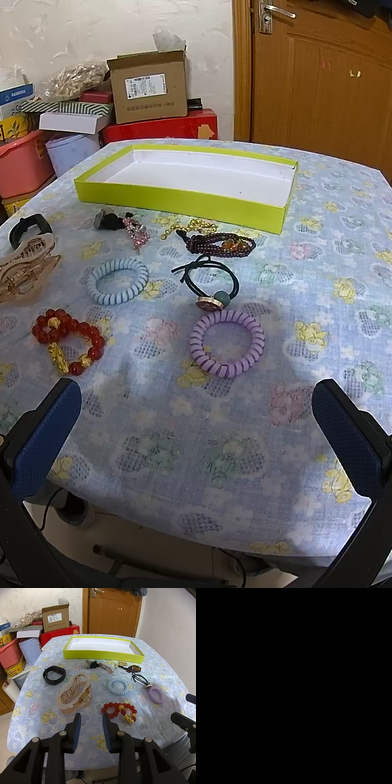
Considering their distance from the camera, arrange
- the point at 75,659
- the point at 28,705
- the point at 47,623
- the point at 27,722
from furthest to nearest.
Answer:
1. the point at 47,623
2. the point at 75,659
3. the point at 28,705
4. the point at 27,722

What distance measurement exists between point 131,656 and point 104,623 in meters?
0.967

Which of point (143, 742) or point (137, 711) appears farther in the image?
point (137, 711)

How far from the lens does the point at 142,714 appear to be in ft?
0.569

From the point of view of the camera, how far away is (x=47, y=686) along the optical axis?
20.3 cm

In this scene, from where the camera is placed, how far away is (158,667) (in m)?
0.313

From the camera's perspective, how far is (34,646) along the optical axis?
0.593 m

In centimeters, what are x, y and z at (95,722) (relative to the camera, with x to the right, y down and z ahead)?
(-0.4, 6.5, 15.7)

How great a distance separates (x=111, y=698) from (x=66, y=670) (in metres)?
0.150

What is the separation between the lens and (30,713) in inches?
5.87

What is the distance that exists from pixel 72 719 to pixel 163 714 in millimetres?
208

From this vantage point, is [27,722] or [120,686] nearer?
[27,722]

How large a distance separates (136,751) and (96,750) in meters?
0.082

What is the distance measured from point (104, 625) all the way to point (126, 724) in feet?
3.899

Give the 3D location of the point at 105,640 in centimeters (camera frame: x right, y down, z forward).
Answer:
(3.5, -20.8, 38.7)

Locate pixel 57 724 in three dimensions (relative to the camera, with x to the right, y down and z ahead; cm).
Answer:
(-7.3, 7.0, 14.5)

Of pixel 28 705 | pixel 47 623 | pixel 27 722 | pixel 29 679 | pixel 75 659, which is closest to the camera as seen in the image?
pixel 27 722

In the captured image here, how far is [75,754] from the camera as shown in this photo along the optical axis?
0.113 m

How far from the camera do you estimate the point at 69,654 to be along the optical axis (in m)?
0.278

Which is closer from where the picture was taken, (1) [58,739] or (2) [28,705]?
(1) [58,739]

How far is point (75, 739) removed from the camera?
2.82 inches

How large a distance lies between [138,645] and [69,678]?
427mm

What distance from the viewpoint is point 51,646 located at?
36.8 centimetres
